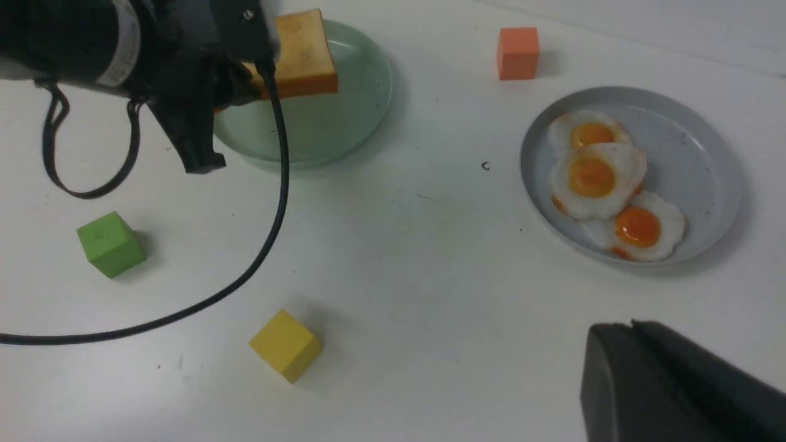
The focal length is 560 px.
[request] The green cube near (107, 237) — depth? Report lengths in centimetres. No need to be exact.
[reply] About 46 cm from the camera.
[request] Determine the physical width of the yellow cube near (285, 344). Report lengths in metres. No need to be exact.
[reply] Close to 0.05 m.
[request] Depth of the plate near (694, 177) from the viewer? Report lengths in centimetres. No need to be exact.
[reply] Somewhere near 50 cm.
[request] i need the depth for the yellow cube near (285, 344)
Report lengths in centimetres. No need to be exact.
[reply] It's 41 cm away.
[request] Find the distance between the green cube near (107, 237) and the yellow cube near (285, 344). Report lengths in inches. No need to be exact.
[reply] 7 in or so.
